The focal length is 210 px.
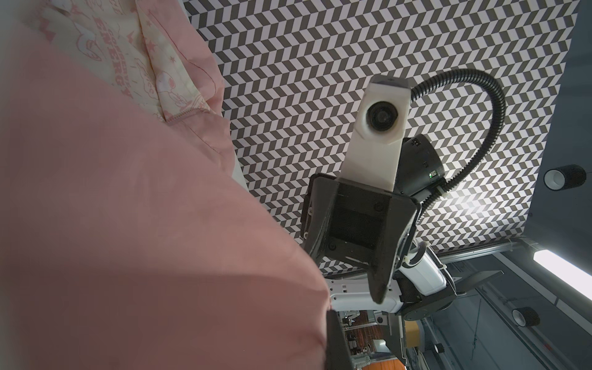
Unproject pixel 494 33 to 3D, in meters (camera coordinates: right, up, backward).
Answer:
(0.424, 0.383, -0.496)

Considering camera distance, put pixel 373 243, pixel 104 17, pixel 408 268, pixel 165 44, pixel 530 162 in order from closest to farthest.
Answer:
pixel 373 243 < pixel 104 17 < pixel 165 44 < pixel 408 268 < pixel 530 162

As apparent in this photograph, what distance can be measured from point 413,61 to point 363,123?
49.3 cm

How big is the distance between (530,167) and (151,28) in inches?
37.10

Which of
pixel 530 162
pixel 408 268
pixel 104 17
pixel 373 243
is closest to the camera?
pixel 373 243

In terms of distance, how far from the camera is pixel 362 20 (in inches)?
19.00

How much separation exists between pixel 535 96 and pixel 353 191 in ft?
2.350

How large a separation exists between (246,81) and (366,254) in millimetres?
538

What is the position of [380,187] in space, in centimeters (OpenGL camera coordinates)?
(5.5, 1.2, -17.8)

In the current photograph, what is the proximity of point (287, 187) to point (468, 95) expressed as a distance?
22.08 inches

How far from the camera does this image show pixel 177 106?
292mm

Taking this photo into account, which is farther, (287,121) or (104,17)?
(287,121)

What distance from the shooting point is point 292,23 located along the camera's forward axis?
483 millimetres

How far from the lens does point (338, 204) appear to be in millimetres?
176

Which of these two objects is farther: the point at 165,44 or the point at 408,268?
the point at 408,268

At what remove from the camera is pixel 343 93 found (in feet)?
1.790

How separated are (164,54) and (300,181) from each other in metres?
0.433

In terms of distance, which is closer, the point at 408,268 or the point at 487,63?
the point at 408,268

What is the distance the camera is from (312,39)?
0.496m

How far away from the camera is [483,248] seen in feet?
2.400

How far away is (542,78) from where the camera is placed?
534mm

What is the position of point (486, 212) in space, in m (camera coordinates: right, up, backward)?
(0.569, -0.029, -0.697)

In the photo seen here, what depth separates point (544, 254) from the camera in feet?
1.933
